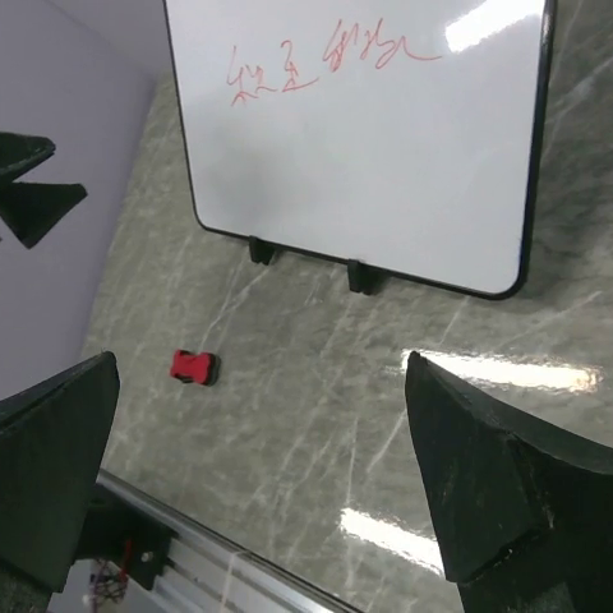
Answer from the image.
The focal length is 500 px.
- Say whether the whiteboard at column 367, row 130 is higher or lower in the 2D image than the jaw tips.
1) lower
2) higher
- 2)
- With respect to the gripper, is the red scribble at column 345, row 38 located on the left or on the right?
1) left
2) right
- 2)
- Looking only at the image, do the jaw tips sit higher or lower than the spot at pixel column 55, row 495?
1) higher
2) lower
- 1)
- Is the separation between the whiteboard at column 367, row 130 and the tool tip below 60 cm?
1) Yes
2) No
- 1)
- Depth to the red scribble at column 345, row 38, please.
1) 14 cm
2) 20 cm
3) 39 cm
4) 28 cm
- 3)
